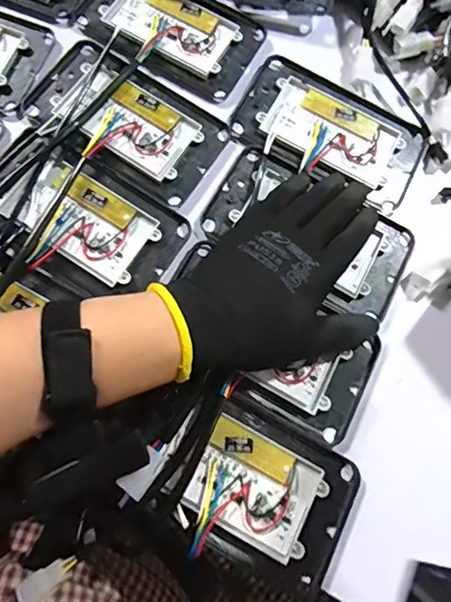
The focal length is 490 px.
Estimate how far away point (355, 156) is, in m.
0.410
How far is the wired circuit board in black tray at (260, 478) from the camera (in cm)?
32.0
